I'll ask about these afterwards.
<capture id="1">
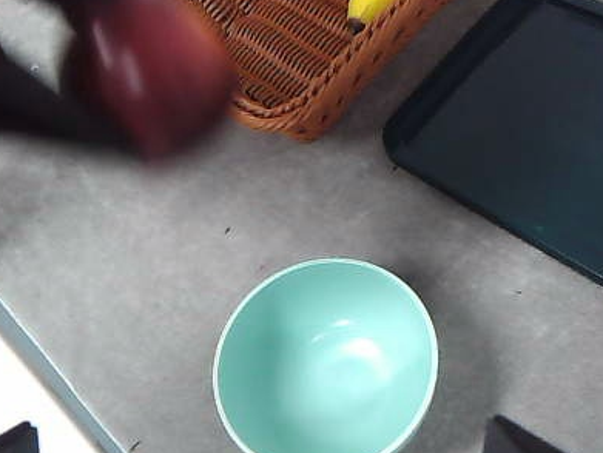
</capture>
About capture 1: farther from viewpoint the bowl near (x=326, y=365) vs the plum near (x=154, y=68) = the bowl
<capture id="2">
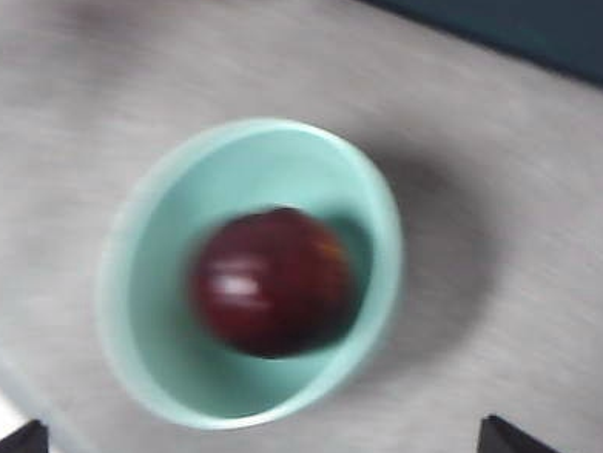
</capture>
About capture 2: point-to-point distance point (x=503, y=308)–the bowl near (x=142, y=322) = 5.6 in
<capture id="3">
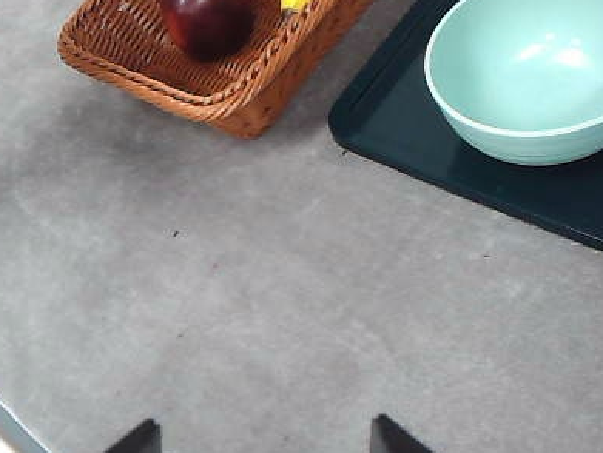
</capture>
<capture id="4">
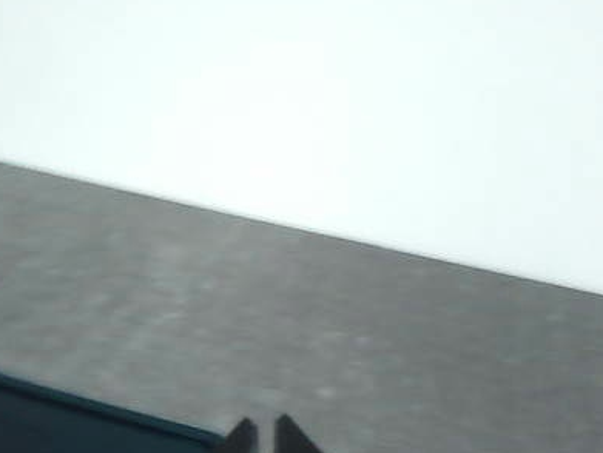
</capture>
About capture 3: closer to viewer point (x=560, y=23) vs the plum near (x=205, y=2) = point (x=560, y=23)
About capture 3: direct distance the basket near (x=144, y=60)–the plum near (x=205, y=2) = 3.4 in
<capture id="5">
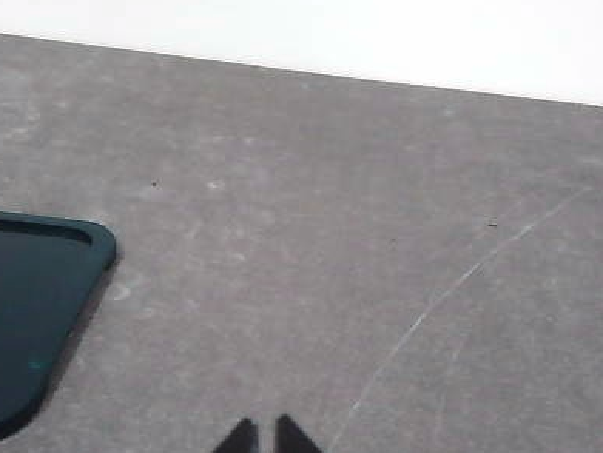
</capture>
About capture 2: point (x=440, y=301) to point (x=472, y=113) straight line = 3.3 in
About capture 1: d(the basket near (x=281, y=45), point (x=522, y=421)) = 13.0 in
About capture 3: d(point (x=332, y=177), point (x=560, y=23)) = 6.1 in
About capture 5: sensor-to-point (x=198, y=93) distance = 24.6 in
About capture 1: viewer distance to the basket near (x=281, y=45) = 21.5 in
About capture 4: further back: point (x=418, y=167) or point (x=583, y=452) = point (x=418, y=167)
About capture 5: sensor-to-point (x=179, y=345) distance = 12.6 in
